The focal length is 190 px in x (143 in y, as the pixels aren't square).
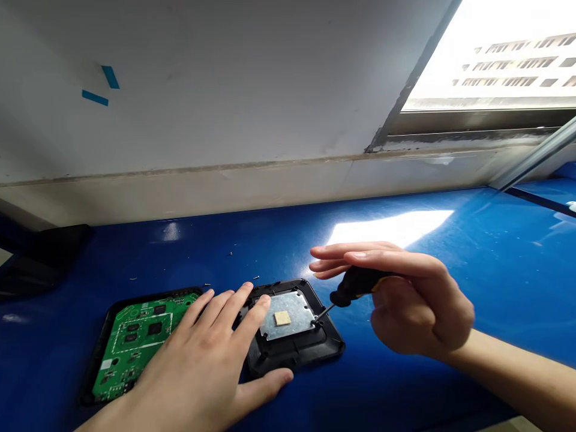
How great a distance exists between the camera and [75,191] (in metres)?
0.263

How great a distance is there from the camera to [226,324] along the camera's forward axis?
0.184m

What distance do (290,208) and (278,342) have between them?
0.321m

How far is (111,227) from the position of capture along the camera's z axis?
318mm

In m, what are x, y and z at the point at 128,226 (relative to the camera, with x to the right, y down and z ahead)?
(-0.321, 0.027, 0.332)

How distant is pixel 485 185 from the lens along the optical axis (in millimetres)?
660

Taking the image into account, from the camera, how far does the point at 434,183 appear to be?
0.590 meters

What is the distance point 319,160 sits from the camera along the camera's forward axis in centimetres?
40.2

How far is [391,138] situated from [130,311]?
591 millimetres

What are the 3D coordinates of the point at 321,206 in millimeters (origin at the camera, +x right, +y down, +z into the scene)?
(75, -30, 475)

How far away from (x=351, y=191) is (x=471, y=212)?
267 millimetres

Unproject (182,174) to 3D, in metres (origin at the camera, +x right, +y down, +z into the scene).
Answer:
(-0.189, -0.098, 0.309)

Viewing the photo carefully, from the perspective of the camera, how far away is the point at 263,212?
17.09 inches

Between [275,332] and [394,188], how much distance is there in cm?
50.8

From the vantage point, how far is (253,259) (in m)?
0.299

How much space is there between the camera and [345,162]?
1.384 ft

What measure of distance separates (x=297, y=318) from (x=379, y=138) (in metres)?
0.443
